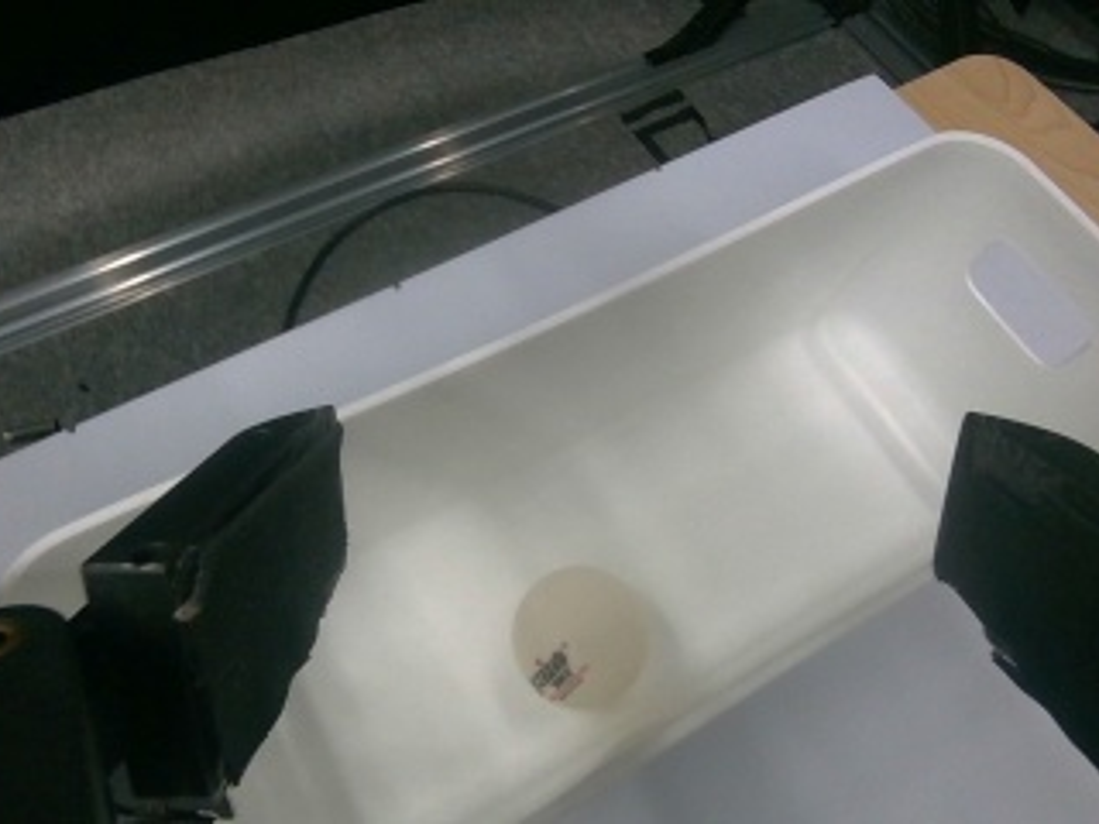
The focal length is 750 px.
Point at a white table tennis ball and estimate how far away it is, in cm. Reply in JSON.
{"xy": [578, 630], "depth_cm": 24.2}
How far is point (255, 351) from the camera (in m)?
0.28
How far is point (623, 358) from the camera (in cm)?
22.5
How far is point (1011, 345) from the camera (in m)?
0.23
